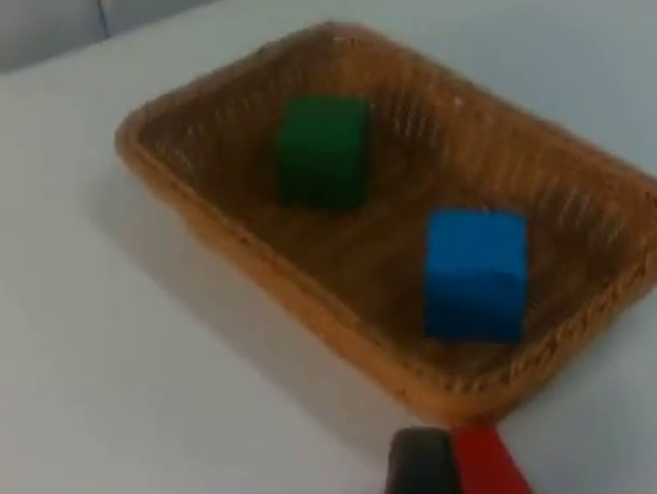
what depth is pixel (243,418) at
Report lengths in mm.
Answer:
508
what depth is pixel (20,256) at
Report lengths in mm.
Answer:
596
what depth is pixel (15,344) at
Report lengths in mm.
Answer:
546
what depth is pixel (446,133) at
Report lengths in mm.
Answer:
618
